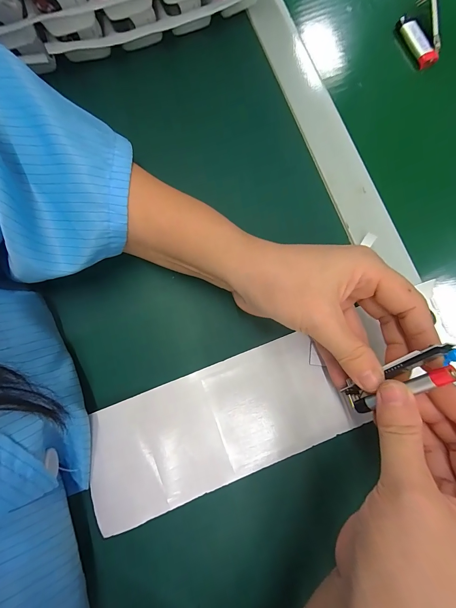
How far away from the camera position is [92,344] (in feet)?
0.75

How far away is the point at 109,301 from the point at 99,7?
9.08 inches

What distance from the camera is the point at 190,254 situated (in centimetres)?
17.9

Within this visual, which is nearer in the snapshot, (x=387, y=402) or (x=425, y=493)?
(x=425, y=493)

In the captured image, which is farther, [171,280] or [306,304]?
[171,280]

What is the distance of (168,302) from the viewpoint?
0.771ft

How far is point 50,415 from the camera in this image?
0.16m

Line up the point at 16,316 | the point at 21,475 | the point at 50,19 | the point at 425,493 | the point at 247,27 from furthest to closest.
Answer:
1. the point at 247,27
2. the point at 50,19
3. the point at 16,316
4. the point at 21,475
5. the point at 425,493

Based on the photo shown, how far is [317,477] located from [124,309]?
0.19 m

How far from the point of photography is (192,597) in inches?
7.62

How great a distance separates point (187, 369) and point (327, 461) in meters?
0.12

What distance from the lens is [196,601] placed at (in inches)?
7.58

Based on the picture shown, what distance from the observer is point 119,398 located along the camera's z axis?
210 millimetres

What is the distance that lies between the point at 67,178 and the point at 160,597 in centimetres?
27.7

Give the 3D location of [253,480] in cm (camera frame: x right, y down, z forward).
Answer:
(1.8, 12.5, 20.5)

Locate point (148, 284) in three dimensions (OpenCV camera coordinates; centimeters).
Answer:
(-6.5, -1.6, 23.7)

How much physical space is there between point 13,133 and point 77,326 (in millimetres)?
134

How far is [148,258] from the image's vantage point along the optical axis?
20.9cm

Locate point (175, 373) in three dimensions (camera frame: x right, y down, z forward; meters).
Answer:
(-0.040, 0.052, 0.218)

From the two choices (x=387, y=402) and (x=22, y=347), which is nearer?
(x=387, y=402)

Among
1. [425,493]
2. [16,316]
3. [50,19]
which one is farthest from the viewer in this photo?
[50,19]

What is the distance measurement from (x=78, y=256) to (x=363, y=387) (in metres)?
0.19

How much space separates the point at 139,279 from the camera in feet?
0.78
